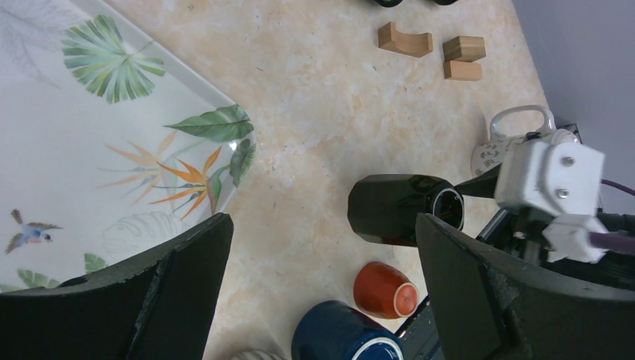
> If this image were shown on a transparent display and viewed from its front, is the dark mug at [338, 334] to the right or left of the white mug at [488, 154]?
Left
> If columns are counted from the image's left edge, is the white mug at [488, 154]'s column number minus the dark mug at [338, 334]'s negative or positive?
Positive
> If the image is split into two equal columns numbered 0 and 1 from the right, which holds the leaf-print tray at [129, 140], column 1 or column 0?
Column 1
> In the camera view, which side of the orange mug at [384, 292], left or right, faces toward the gripper?
Left
> If the true camera distance of the dark mug at [338, 334] were mistakenly recorded as the distance of the white mug at [488, 154], would the recorded value for the white mug at [488, 154] be too high or too low?
Too low
> Which way should I slide the crop box to centre the leaf-print tray at [129, 140], right or left?
Left
